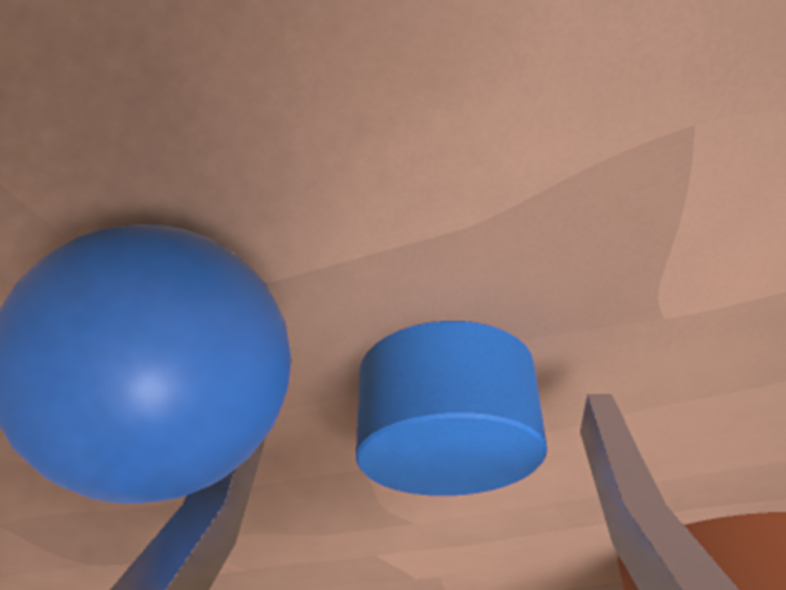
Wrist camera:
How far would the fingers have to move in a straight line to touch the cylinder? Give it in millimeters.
Approximately 15 mm.

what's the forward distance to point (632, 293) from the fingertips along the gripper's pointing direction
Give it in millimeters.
Approximately 7 mm.

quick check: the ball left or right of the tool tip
Left.

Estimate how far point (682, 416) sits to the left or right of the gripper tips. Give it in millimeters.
Right: 64 mm.

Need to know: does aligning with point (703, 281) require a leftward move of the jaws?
No.

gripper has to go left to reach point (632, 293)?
No.

